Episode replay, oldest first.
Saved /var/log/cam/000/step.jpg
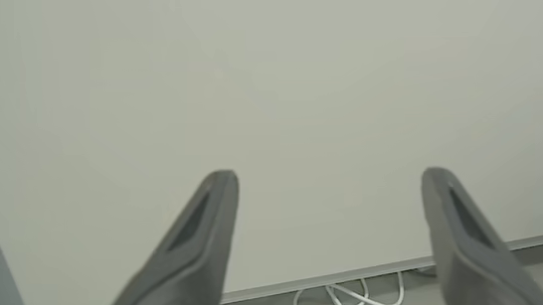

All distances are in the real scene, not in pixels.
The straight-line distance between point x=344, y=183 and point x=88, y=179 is 358 millimetres.
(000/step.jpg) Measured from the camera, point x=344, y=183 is 730 millimetres away.
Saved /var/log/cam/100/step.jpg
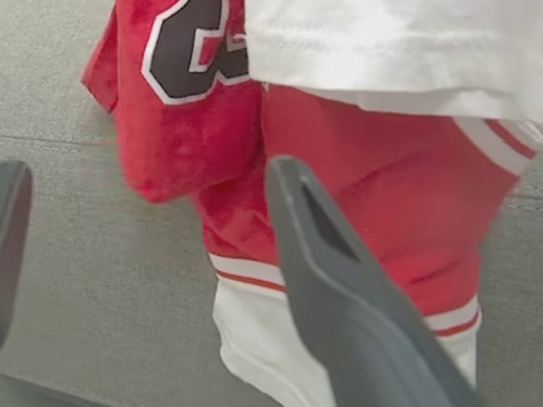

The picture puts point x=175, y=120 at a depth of 219 millimetres.
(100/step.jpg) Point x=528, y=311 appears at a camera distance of 288 millimetres.
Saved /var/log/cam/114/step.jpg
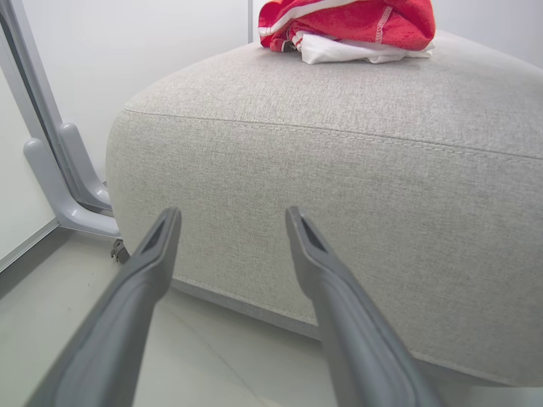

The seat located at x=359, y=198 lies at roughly 227 millimetres from the camera.
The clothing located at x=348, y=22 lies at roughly 295 millimetres from the camera.
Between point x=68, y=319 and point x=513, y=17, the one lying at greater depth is point x=513, y=17.
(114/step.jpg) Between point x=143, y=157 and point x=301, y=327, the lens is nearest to point x=143, y=157.
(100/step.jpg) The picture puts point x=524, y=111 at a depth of 185 millimetres.
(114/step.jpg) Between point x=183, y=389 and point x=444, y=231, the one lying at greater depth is point x=183, y=389.
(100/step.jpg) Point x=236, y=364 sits 328 millimetres from the camera.
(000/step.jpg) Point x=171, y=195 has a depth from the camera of 715 millimetres.
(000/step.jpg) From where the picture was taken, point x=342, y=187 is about 732 millimetres away.
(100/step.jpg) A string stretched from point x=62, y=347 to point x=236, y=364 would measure 147 millimetres.
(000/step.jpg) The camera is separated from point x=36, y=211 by 712 millimetres.
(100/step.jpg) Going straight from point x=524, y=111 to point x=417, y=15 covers 41 millimetres.
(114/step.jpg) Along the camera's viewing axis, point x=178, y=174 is 268 millimetres out.
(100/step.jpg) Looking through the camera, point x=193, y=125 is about 223 millimetres away.
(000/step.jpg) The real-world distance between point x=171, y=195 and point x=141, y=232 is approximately 75 millimetres.
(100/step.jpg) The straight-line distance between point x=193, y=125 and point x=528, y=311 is 168 millimetres.
